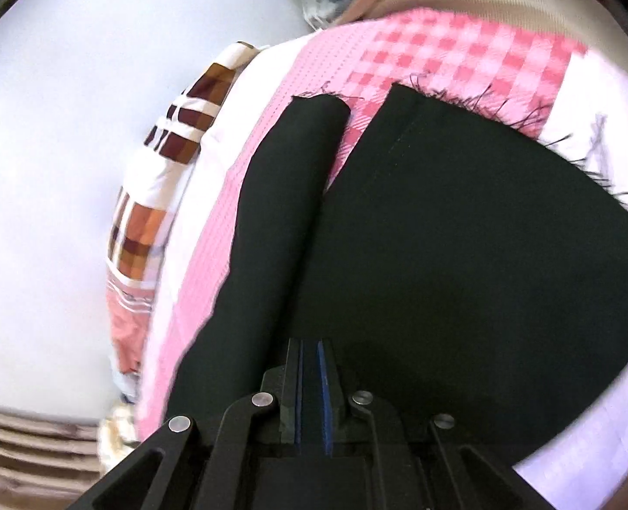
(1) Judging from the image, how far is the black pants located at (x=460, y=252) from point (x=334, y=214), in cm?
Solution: 8cm
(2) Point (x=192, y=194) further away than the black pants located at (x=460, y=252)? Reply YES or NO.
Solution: YES
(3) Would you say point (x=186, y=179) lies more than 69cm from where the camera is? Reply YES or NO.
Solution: NO
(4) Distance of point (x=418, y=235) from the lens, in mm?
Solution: 127mm
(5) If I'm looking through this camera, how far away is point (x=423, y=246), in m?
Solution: 0.12m
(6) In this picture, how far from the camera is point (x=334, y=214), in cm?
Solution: 17cm
